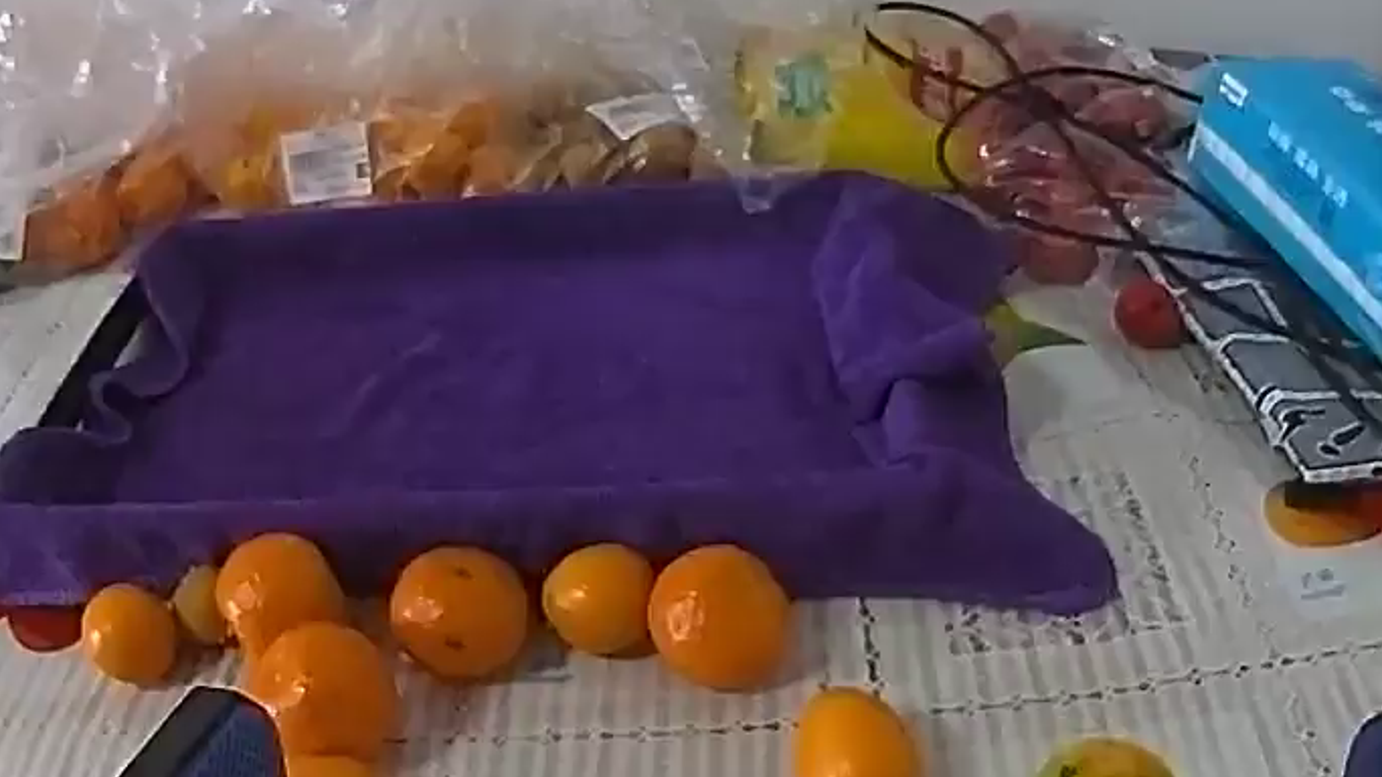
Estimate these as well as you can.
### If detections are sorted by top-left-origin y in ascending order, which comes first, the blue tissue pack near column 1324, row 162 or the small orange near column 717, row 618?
the blue tissue pack

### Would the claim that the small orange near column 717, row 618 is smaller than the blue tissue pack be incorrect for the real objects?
no

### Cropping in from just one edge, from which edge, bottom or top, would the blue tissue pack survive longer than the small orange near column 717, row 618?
bottom

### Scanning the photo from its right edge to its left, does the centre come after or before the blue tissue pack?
after

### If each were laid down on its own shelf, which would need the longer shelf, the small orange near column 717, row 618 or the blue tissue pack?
the blue tissue pack

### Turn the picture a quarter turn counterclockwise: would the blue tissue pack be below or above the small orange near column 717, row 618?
above

